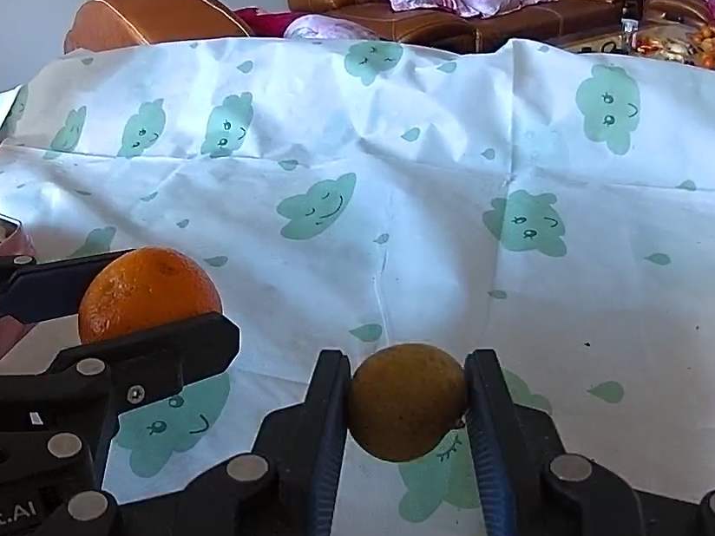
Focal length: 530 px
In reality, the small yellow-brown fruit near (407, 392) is 2.7 centimeters wide.
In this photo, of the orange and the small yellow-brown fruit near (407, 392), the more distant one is the orange.
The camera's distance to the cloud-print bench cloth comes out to 29.0 centimeters.
